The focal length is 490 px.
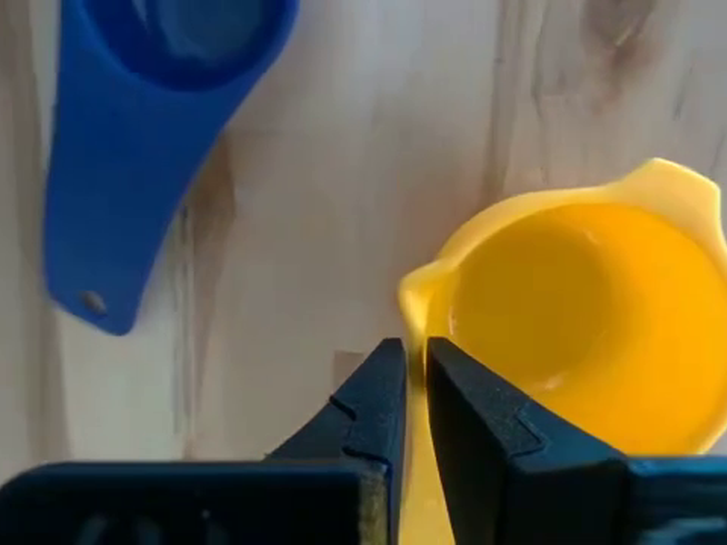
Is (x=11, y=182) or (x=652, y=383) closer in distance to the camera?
(x=652, y=383)

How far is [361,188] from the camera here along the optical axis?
0.137m

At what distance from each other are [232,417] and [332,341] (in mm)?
43

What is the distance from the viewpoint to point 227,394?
0.157 meters

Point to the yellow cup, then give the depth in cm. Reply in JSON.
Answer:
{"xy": [606, 327], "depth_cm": 12.9}

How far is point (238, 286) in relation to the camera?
5.81 inches

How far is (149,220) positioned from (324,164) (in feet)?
0.160

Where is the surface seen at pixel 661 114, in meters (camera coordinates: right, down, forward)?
(0.078, -0.041, 0.126)

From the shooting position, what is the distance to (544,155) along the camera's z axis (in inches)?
5.15

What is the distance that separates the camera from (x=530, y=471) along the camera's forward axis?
0.055 meters

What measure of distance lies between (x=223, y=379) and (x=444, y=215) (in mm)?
85

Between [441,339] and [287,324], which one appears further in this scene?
[287,324]

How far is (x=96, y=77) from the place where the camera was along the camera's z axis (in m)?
0.115

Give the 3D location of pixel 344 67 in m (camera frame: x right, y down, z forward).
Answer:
(-0.005, -0.054, 0.130)

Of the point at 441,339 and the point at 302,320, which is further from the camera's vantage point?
the point at 302,320

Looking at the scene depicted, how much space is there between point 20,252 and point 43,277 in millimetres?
10

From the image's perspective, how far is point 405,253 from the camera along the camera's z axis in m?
0.141

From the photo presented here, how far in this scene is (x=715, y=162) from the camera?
0.128m
